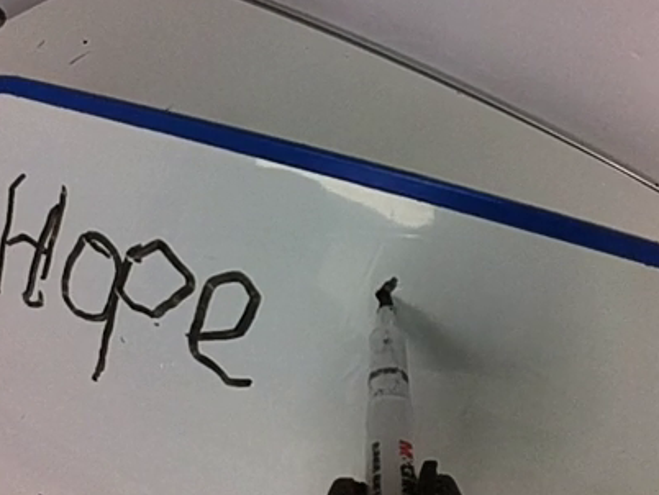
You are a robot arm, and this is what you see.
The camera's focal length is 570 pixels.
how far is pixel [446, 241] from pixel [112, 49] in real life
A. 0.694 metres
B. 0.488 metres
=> B.
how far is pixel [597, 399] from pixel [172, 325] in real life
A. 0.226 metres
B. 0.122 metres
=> B.
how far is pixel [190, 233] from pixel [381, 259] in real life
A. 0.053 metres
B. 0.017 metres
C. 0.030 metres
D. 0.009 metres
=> A.
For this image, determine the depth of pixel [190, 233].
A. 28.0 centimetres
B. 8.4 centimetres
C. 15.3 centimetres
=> C.
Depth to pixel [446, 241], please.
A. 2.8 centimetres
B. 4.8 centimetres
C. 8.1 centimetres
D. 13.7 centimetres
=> D.
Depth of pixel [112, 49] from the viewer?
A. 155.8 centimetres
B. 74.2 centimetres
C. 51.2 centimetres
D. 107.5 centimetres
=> C.
